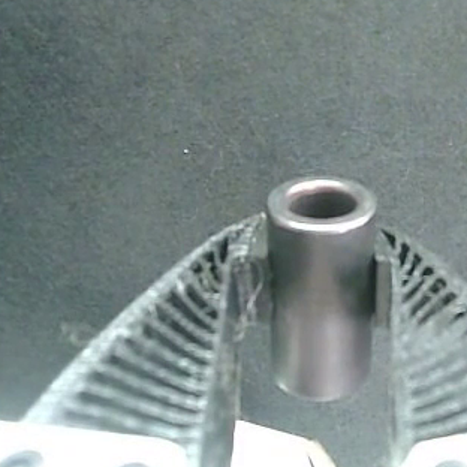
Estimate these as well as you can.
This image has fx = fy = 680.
**Question:** The sleeve seen at <321, 310> less wide than 9.1 millimetres?
A: Yes
B: No
**Answer:** B

**Question:** Along whichever side is longest, how long is the sleeve seen at <321, 310>?
A: 43 millimetres
B: 29 millimetres
**Answer:** A

**Question:** What depth would a depth sensor at the camera report for the sleeve seen at <321, 310>?
A: 122 millimetres
B: 65 millimetres
C: 35 millimetres
**Answer:** A

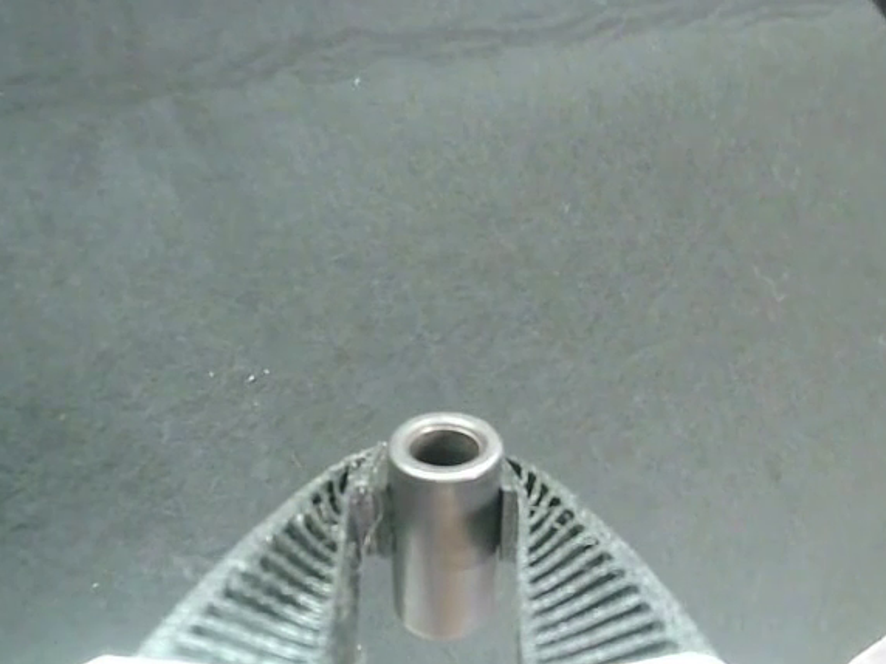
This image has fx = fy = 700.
**Question:** The grey metal sleeve seen at <443, 519> less wide than 36 millimetres?
A: No
B: Yes
**Answer:** B

**Question:** Along whichever side is longest, how long is the grey metal sleeve seen at <443, 519>?
A: 80 millimetres
B: 43 millimetres
**Answer:** B

**Question:** What depth would a depth sensor at the camera report for the grey metal sleeve seen at <443, 519>?
A: 71 millimetres
B: 120 millimetres
C: 42 millimetres
**Answer:** B

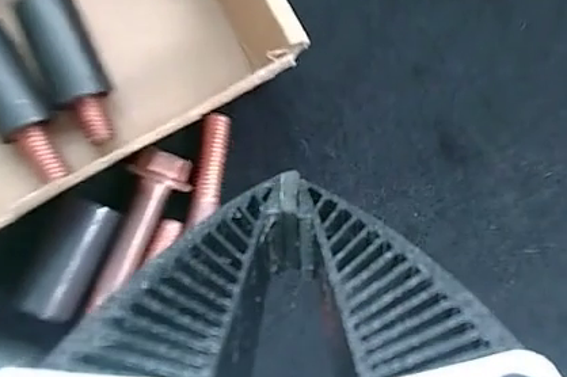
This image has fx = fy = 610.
**Question:** What depth would a depth sensor at the camera report for the loose copper bolts seen at <166, 193>?
A: 81 millimetres
B: 750 millimetres
C: 357 millimetres
D: 170 millimetres
**Answer:** D

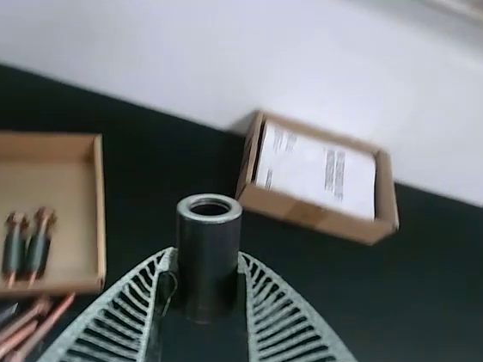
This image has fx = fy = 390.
**Question:** What depth would a depth sensor at the camera report for the upright dark sleeve seen at <207, 226>?
A: 115 millimetres
B: 63 millimetres
C: 211 millimetres
**Answer:** A

